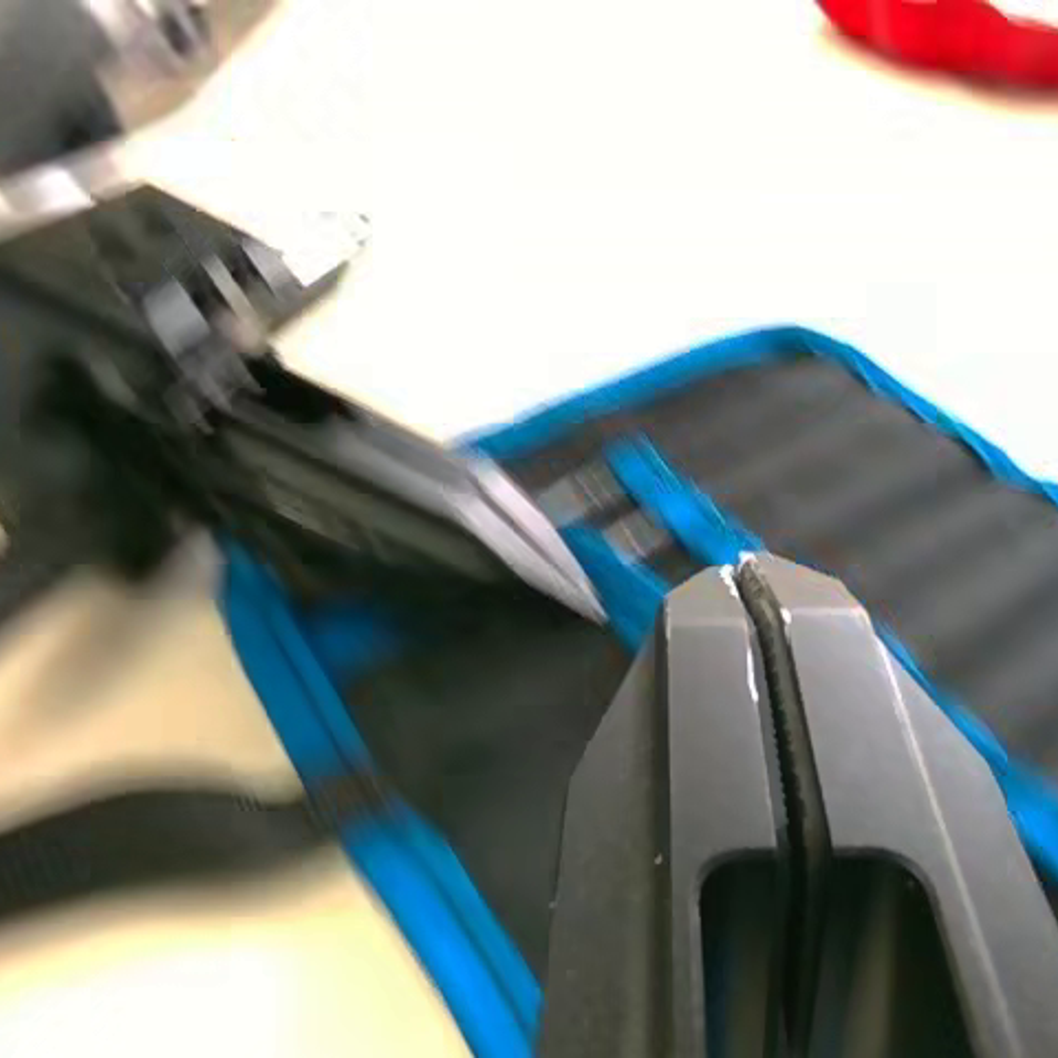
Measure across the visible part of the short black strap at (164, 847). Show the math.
Real size ≈ 1.4 cm
Edge pixels: (153, 790), (171, 883)
Size in the image = √((171 − 153)² + (883 − 790)²) = 95 px
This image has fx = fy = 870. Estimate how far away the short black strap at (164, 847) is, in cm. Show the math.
Depth = focal length × real size ÷ size in the image = 870 × 1.4 ÷ 95 = 12.8 cm
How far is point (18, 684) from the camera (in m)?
0.140
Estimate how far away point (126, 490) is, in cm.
13.8
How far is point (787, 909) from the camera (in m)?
0.059
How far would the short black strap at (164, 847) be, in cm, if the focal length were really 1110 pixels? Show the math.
Depth = focal length × real size ÷ size in the image = 1110 × 1.4 ÷ 95 = 16.4 cm
